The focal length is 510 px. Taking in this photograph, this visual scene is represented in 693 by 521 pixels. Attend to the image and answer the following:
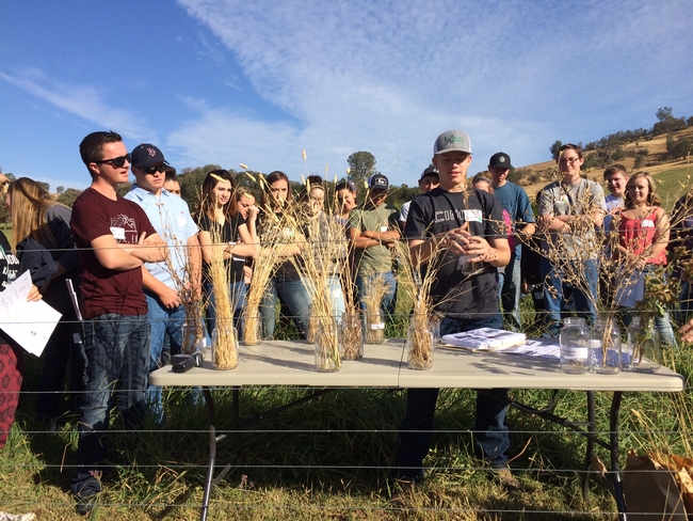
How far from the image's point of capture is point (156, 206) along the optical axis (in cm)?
373

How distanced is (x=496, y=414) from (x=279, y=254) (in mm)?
1515

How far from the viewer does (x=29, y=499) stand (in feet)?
9.87

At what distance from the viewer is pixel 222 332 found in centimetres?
237

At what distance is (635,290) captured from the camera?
366 centimetres

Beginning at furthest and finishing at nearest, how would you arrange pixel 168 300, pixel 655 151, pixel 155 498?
pixel 655 151 → pixel 168 300 → pixel 155 498

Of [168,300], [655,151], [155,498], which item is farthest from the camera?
[655,151]

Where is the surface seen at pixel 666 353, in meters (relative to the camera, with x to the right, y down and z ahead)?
(2.26, 0.66, 3.62)

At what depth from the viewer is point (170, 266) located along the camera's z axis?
2777 mm

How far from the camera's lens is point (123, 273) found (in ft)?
9.90

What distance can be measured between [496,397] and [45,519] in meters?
2.50

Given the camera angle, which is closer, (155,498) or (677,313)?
(155,498)

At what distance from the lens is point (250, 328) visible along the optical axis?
9.47 feet

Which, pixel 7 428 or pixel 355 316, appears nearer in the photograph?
pixel 355 316

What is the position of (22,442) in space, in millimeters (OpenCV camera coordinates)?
(-2235, 1255, 3543)

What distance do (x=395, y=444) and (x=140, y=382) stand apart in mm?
1637

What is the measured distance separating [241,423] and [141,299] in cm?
97

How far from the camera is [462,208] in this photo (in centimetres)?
291

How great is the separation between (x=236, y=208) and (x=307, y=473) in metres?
2.35

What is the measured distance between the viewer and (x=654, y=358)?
224 centimetres

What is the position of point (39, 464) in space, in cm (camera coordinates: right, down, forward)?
(-198, 132, 332)

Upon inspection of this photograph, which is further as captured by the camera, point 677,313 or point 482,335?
point 677,313

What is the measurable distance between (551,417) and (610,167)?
355 centimetres
